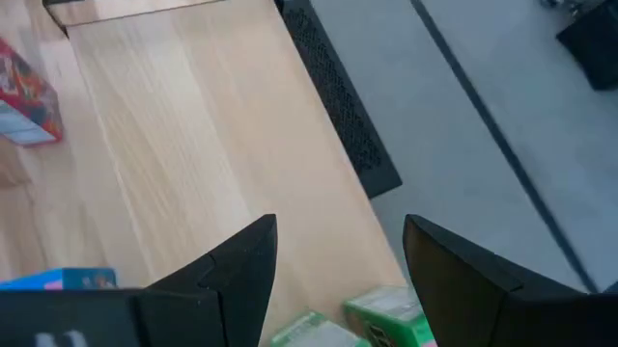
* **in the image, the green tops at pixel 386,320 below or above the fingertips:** below
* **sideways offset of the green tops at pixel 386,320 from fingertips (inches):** 1.3 to the right
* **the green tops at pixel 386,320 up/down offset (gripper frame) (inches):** 3.6 down
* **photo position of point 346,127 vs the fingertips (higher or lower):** higher
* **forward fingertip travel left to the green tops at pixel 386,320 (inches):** 1.9
